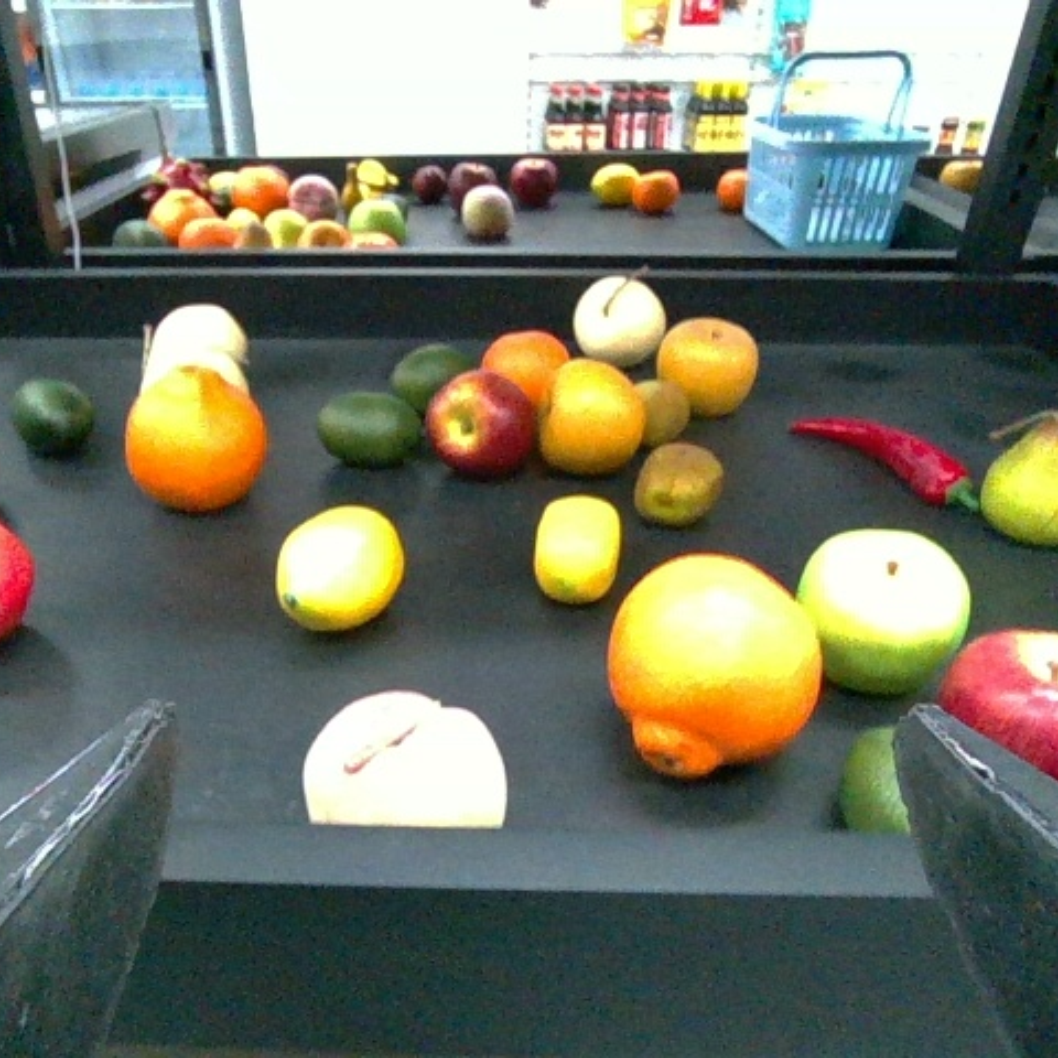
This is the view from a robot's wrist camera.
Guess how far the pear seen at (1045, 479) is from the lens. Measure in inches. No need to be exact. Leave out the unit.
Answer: 22
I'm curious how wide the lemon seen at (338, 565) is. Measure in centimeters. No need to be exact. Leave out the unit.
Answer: 7
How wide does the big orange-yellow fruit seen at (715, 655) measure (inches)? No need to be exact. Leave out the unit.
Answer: 4
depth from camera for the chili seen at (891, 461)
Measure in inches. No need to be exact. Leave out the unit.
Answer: 27
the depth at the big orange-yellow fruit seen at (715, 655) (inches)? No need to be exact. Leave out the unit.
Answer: 15
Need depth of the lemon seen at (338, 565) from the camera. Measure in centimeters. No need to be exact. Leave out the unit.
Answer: 49
